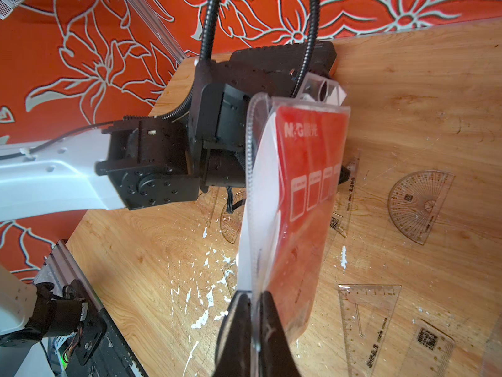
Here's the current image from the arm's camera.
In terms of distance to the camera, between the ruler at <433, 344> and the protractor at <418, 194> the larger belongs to the protractor.
